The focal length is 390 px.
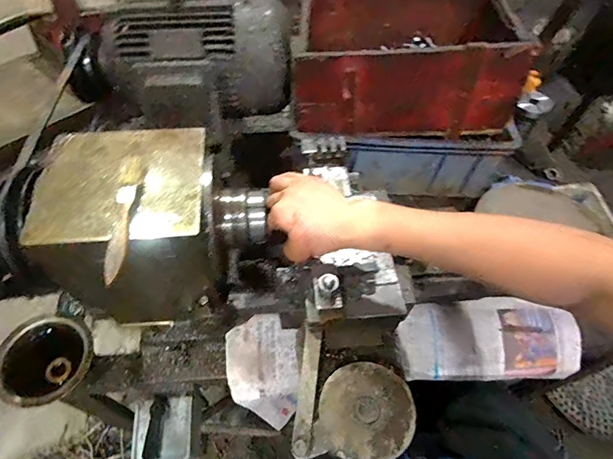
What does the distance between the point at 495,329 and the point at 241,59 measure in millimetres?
593

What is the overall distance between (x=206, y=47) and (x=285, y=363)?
20.35 inches

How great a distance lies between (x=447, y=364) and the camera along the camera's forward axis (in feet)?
1.995

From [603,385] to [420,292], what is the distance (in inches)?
12.65

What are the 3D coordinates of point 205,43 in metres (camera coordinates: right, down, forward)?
(-0.163, -0.299, 0.640)

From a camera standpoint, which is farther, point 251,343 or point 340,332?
point 251,343

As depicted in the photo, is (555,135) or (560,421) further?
(555,135)

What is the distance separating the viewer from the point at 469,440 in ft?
1.936

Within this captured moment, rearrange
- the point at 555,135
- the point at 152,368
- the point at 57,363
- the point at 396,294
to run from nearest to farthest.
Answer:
the point at 396,294 → the point at 57,363 → the point at 152,368 → the point at 555,135

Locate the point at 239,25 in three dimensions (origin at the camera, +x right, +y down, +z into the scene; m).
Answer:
(-0.109, -0.325, 0.637)

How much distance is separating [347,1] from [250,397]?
2.399 feet

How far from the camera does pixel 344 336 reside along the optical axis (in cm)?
48.0

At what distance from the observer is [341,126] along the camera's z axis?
67.9 centimetres

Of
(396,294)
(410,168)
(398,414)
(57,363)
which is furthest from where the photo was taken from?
(410,168)

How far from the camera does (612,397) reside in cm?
58.9

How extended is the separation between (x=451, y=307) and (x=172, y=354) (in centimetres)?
44.4

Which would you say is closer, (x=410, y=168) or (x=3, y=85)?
(x=410, y=168)

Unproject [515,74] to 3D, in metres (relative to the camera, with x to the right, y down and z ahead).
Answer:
(0.313, -0.231, 0.621)

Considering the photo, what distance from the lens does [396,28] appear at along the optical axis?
2.581 feet

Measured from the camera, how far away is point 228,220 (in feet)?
1.495

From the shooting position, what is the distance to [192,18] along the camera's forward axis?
25.14 inches

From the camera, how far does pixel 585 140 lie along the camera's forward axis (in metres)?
2.093

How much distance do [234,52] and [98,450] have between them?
3.678 ft
